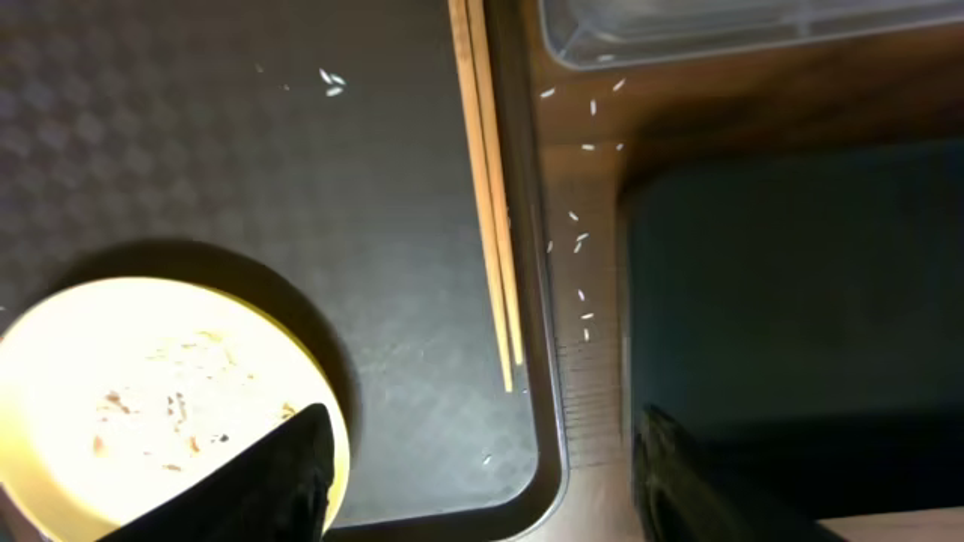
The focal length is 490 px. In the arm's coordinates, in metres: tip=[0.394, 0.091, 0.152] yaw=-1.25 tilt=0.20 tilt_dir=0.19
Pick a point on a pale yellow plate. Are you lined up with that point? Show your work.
Pale yellow plate: at (79, 336)
Spot straight below the gripper: (470, 268)
Error right in the image ≈ -0.200 m
Error up in the image ≈ -0.035 m
Image right, in the arm's axes = (cos(yaw), sin(yaw)) = (cos(-1.25), sin(-1.25)) = (0.315, -0.949)
Image up, in the arm's axes = (-sin(yaw), cos(yaw)) = (0.949, 0.315)
Move = error right × image right + error up × image up = -0.200 × (0.315, -0.949) + (-0.035) × (0.949, 0.315) = (-0.096, 0.179) m
Goal = tip + move = (0.394, 0.091) + (-0.096, 0.179) = (0.298, 0.270) m
Distance to move = √((-0.096)² + 0.179²) = 0.203 m
Lined up (within 0.02 m)? 0.203 ≥ 0.02, so no
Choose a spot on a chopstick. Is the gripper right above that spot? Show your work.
Chopstick: at (484, 97)
Spot straight below the gripper: (470, 268)
Error right in the image ≈ 0.006 m
Error up in the image ≈ 0.082 m
Image right, in the arm's axes = (cos(yaw), sin(yaw)) = (cos(-1.25), sin(-1.25)) = (0.315, -0.949)
Image up, in the arm's axes = (-sin(yaw), cos(yaw)) = (0.949, 0.315)
Move = error right × image right + error up × image up = 0.006 × (0.315, -0.949) + 0.082 × (0.949, 0.315) = (0.080, 0.020) m
Goal = tip + move = (0.394, 0.091) + (0.080, 0.020) = (0.474, 0.111) m
Distance to move = √(0.080² + 0.020²) = 0.082 m
Lined up (within 0.02 m)? 0.082 ≥ 0.02, so no
